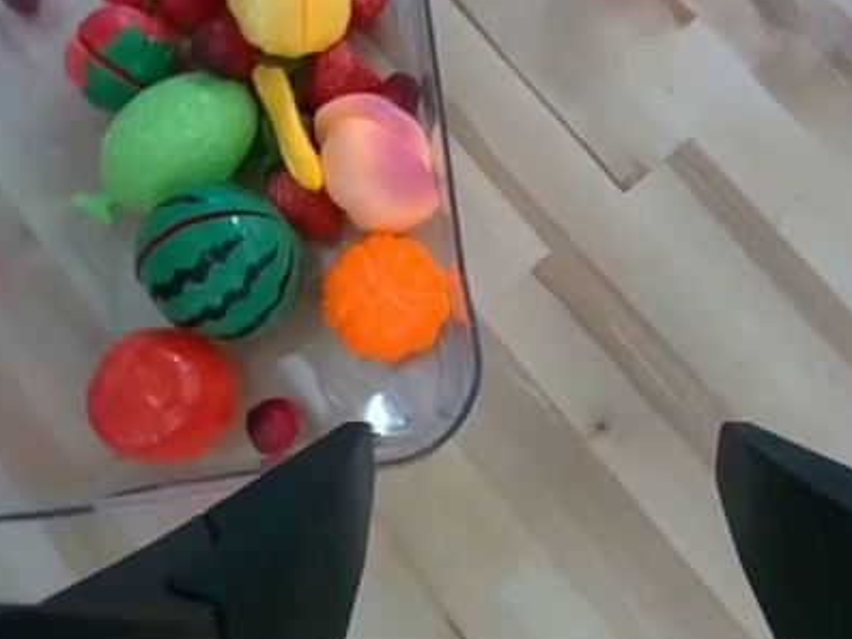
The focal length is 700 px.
Copying the photo's arrangement of the striped green melon ball and the peach-pink fruit near column 379, row 177 onto a shelf, which side would the striped green melon ball occupy, right or left? Left.
Were the striped green melon ball swapped with the peach-pink fruit near column 379, row 177, would the striped green melon ball move toward the right side of the frame? Yes.
